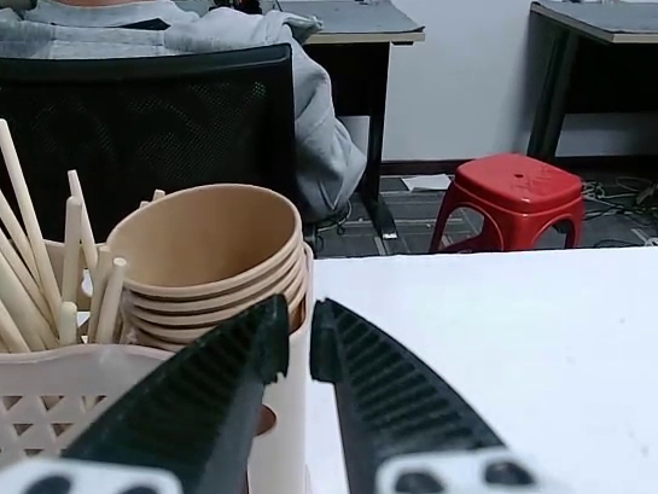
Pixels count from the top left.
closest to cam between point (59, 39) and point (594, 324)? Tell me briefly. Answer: It looks like point (594, 324) is nearer.
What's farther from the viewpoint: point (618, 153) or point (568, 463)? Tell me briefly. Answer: My answer is point (618, 153).
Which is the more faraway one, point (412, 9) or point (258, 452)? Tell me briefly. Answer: That would be point (412, 9).
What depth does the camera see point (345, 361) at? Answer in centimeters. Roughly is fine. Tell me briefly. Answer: That's 11 centimetres.
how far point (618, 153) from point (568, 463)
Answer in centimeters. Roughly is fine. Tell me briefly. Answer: Just about 222 centimetres.
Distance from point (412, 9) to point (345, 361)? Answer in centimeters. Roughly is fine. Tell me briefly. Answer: It's about 202 centimetres.
